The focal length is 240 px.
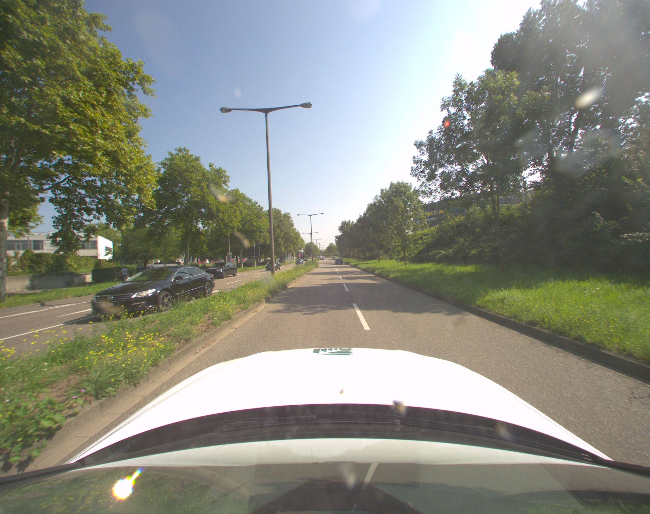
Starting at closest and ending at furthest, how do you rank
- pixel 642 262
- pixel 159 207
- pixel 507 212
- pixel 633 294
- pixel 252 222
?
pixel 633 294 < pixel 642 262 < pixel 507 212 < pixel 159 207 < pixel 252 222

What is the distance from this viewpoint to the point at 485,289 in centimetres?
719

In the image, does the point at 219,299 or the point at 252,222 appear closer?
the point at 219,299

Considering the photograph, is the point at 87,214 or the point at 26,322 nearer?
the point at 26,322

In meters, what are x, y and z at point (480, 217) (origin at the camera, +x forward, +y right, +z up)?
(20.78, 12.88, 3.21)

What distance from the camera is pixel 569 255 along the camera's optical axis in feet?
38.0

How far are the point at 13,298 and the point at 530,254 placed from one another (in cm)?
2644

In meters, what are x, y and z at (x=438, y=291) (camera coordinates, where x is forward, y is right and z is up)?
(9.01, 4.02, -1.31)

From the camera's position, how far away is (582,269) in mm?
9649

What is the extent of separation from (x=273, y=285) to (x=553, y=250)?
13.7m

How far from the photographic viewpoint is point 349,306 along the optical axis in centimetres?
750

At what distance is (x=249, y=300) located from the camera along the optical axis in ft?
23.8

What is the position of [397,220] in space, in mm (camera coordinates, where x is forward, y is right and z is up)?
(25541, 7176, 3598)

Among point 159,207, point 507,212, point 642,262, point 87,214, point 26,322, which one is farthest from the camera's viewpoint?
point 159,207

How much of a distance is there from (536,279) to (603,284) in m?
2.28

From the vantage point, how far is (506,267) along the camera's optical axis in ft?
44.4

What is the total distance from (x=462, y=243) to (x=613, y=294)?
16.9m

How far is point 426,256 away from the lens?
26550mm

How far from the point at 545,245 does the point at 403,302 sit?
947 centimetres

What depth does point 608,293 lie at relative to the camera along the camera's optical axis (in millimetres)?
5525

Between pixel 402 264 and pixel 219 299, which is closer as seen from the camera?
pixel 219 299

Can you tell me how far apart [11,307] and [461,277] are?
2042 centimetres

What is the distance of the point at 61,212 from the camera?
14581mm
